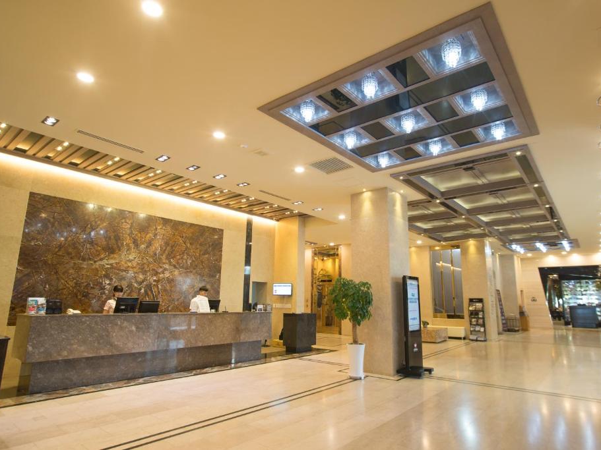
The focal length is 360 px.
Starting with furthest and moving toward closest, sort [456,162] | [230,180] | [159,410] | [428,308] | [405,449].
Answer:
[428,308]
[230,180]
[456,162]
[159,410]
[405,449]

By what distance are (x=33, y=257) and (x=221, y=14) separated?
701 cm

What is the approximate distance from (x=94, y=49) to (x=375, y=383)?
6.40m

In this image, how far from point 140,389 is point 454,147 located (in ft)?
21.1

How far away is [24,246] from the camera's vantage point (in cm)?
739

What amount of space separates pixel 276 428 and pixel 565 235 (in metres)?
13.4

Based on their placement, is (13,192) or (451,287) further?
(451,287)

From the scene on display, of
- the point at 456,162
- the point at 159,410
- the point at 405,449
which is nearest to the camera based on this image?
the point at 405,449

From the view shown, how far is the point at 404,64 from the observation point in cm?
391

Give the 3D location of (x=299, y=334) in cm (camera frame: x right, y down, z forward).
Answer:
(-2, 310, 1009)

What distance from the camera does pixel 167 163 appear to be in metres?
6.76

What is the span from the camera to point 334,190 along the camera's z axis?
801 cm

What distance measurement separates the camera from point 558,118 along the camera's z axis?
4.74 m

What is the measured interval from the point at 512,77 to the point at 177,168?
571 centimetres

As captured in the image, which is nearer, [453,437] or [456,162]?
[453,437]

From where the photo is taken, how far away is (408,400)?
531 centimetres

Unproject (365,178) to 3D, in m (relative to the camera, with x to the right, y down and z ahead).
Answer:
(1.33, -0.95, 7.22)

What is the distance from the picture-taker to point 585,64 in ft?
12.0

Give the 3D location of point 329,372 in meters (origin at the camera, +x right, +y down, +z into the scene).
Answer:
(0.59, 3.00, 7.23)

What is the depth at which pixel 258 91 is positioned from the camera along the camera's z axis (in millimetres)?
4344

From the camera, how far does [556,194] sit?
26.0 ft

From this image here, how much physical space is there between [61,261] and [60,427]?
481 cm
